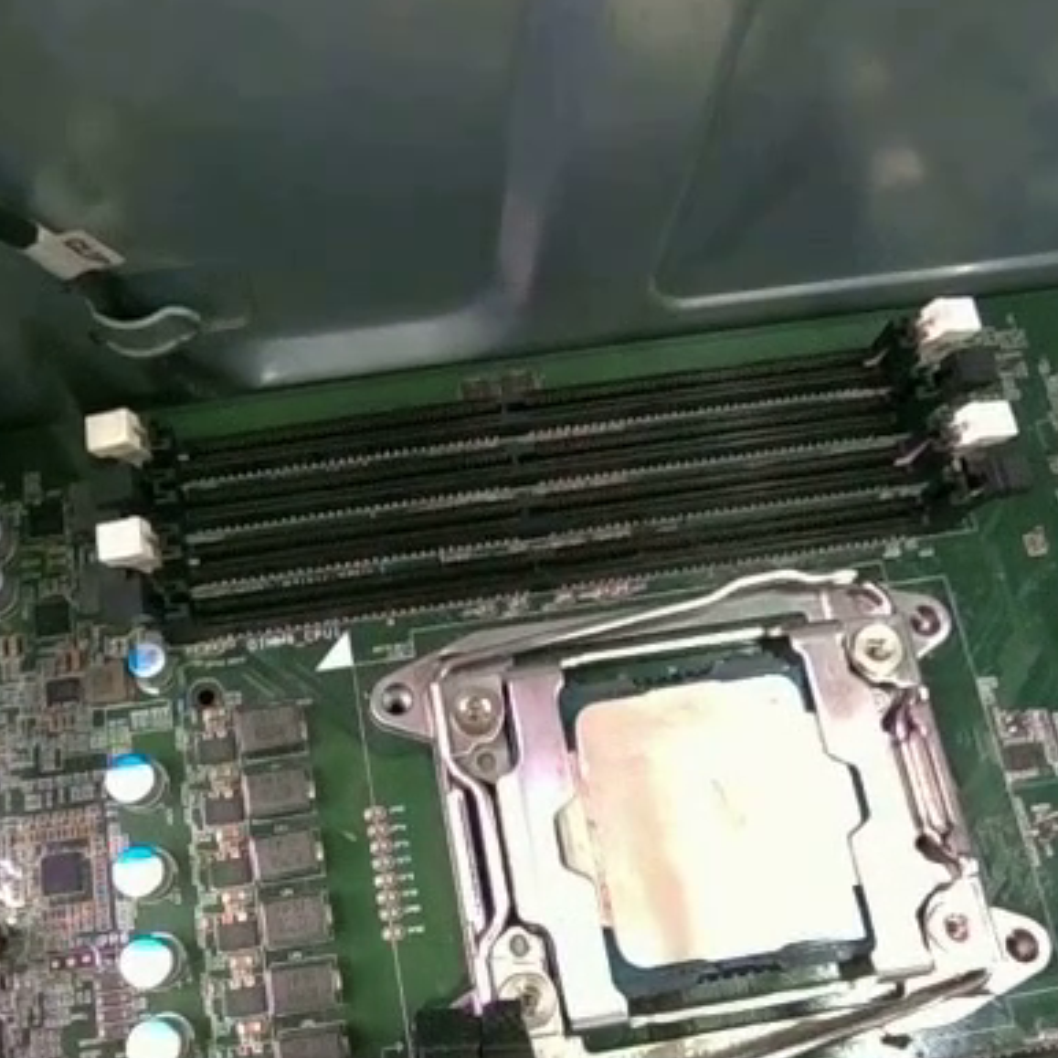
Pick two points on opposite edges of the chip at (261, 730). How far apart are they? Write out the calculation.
True size: about 1.1 cm
Endpoints: (237, 730), (305, 730)
Size in the image = 305 - 237 = 68 px
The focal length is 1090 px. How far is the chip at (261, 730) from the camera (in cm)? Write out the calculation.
Distance from the camera = focal length * true size / size in the image = 1090 * 1.1 / 68 = 17.6 cm
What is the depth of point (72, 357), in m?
0.186
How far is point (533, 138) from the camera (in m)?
0.155
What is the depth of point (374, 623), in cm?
19.1
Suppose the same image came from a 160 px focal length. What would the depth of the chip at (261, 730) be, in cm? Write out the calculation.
Distance from the camera = focal length * true size / size in the image = 160 * 1.1 / 68 = 2.6 cm
